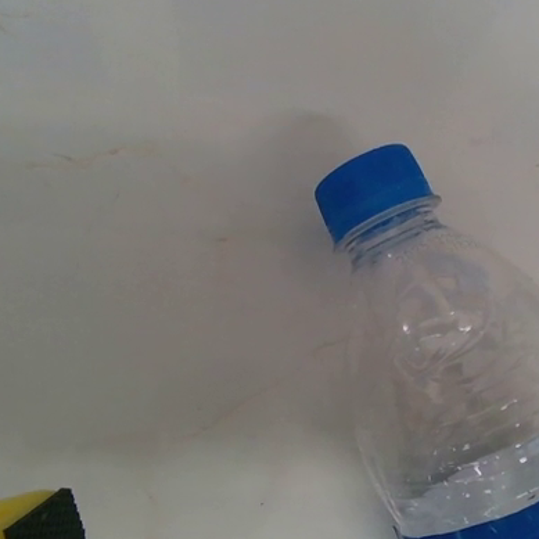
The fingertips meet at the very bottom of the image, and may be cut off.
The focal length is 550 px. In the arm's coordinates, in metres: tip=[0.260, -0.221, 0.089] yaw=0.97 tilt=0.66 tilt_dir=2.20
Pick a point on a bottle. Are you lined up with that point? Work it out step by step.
Bottle: at (491, 453)
Going straight down, the gripper lands at: (284, 469)
Gap right in the picture ≈ 0.042 m
Gap up in the picture ≈ 0.007 m
Picture right, in the arm's axes = (cos(yaw), sin(yaw)) = (cos(0.97), sin(0.97)) = (0.565, 0.825)
Picture up, in the arm's axes = (-sin(yaw), cos(yaw)) = (-0.825, 0.565)
Move = gap right · picture right + gap up · picture up = 0.042 · (0.565, 0.825) + 0.007 · (-0.825, 0.565) = (0.018, 0.039) m
Goal = tip + move = (0.260, -0.221) + (0.018, 0.039) = (0.278, -0.182) m
Distance to move = √(0.018² + 0.039²) = 0.043 m
Lined up (within 0.02 m)? 0.043 ≥ 0.02, so no
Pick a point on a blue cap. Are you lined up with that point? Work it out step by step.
Blue cap: at (383, 179)
Going straight down, the gripper lands at: (284, 469)
Gap right in the picture ≈ 0.019 m
Gap up in the picture ≈ 0.075 m
Picture right, in the arm's axes = (cos(yaw), sin(yaw)) = (cos(0.97), sin(0.97)) = (0.565, 0.825)
Picture up, in the arm's axes = (-sin(yaw), cos(yaw)) = (-0.825, 0.565)
Move = gap right · picture right + gap up · picture up = 0.019 · (0.565, 0.825) + 0.075 · (-0.825, 0.565) = (-0.051, 0.058) m
Goal = tip + move = (0.260, -0.221) + (-0.051, 0.058) = (0.209, -0.163) m
Distance to move = √((-0.051)² + 0.058²) = 0.077 m
Lined up (within 0.02 m)? 0.077 ≥ 0.02, so no
